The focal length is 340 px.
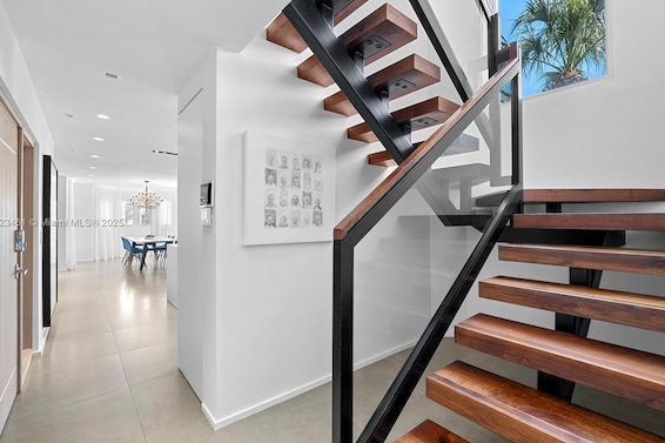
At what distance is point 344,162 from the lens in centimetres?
294

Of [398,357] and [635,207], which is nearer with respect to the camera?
[398,357]

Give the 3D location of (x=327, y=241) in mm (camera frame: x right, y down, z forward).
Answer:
(-38, 166, 2796)

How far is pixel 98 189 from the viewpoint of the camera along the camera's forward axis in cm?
1133

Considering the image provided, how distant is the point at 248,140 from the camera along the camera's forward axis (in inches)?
91.5

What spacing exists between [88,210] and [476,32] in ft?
40.6

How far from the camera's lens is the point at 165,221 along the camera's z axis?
12631 millimetres

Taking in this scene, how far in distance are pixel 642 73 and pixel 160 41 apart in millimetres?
3650

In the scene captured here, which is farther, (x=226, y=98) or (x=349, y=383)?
(x=226, y=98)

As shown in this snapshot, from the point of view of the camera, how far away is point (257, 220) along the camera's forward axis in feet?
7.82

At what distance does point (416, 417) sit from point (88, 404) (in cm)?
236

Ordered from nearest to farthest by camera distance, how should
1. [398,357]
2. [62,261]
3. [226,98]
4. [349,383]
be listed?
[349,383] → [398,357] → [226,98] → [62,261]

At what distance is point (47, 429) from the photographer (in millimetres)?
2259

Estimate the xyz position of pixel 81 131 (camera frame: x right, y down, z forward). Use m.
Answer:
(-3.35, -1.21, 4.69)

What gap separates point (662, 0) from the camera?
255 cm

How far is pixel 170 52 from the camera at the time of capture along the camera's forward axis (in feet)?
7.70

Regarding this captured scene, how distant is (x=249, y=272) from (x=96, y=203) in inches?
450

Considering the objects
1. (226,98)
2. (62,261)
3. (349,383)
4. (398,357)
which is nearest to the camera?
(349,383)

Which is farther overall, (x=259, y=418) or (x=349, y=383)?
(x=259, y=418)

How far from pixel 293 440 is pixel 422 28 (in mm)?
2836

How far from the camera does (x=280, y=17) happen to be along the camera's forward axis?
7.34ft

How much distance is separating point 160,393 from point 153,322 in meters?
2.06

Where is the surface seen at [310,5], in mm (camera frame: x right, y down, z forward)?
(-125, -1283, 2011)
